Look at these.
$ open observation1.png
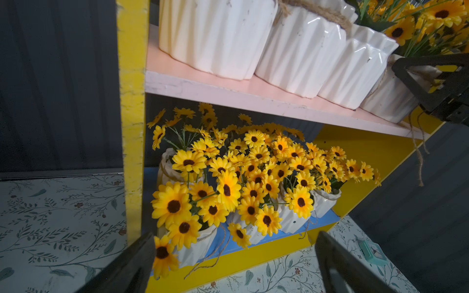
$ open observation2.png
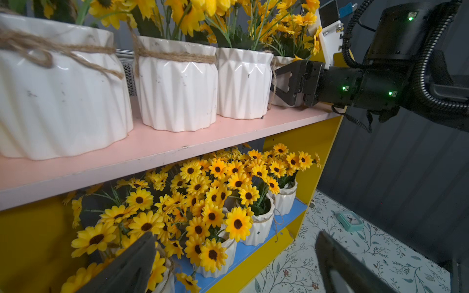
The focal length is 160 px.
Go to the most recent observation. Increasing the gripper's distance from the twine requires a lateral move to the right.
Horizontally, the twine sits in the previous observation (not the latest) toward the right.
